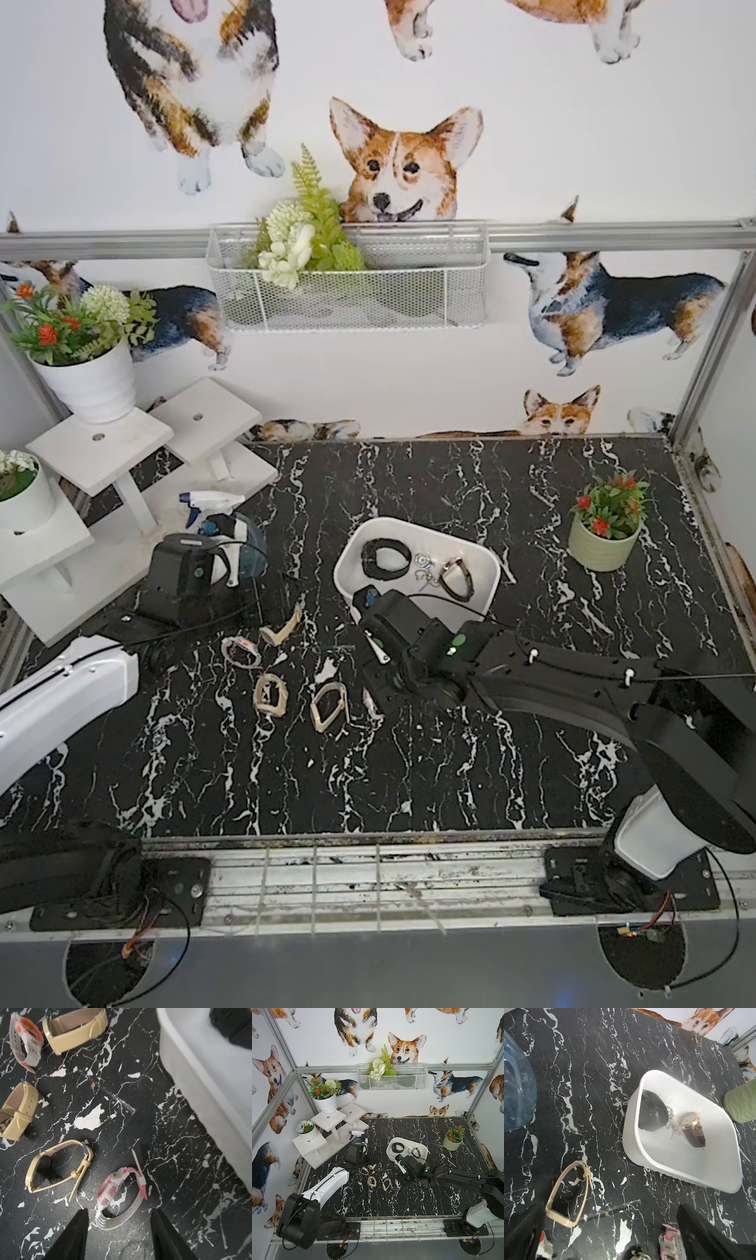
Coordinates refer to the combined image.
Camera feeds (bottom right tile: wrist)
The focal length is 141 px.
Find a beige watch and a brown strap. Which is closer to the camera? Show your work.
Beige watch: at (567, 1195), depth ≈ 19.5 cm
Brown strap: at (691, 1125), depth ≈ 29.8 cm
Compare the depths: 19.5 < 29.8
Closer to the camera: beige watch
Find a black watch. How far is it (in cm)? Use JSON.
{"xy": [652, 1114], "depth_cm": 23.6}
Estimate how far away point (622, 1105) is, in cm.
27.8
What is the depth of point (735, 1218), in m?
0.316
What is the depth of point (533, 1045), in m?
0.238
